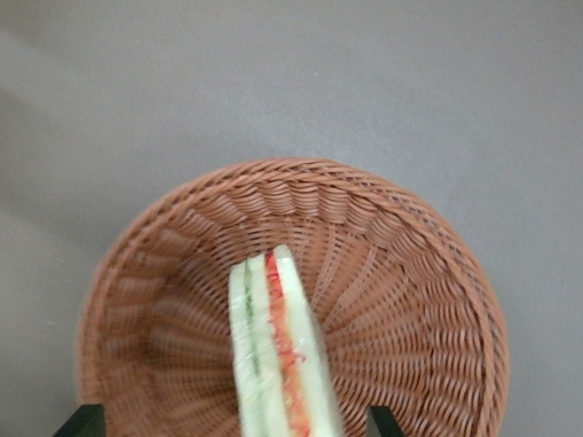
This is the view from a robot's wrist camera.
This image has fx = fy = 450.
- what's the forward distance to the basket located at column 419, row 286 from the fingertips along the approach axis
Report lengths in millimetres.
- Approx. 166 mm.
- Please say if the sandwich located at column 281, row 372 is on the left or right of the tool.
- Right.
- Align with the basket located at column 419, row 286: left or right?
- Right.
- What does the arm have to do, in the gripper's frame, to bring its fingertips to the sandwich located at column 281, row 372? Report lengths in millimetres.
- 18 mm right, 22 mm down and 90 mm forward.
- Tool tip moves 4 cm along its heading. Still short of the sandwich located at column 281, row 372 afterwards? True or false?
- True.
